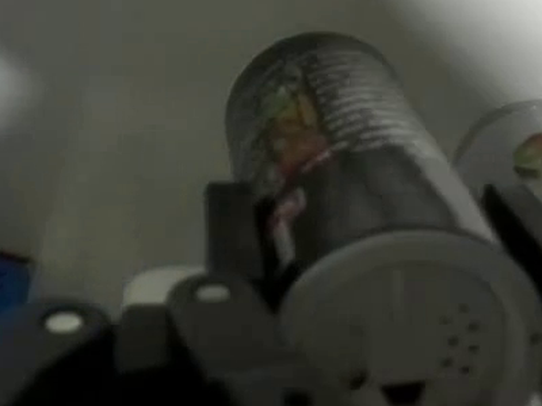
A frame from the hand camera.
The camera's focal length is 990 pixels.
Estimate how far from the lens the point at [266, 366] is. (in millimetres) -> It's 106mm away.
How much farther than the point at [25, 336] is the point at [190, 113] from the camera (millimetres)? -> Roughly 161mm farther from the camera.
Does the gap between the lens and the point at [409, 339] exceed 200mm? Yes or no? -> No.
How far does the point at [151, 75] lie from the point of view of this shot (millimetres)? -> Somewhere near 269mm.
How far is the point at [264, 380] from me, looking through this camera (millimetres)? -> About 102mm from the camera.
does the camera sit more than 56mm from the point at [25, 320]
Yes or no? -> Yes.
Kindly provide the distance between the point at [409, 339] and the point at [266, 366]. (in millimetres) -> approx 43mm
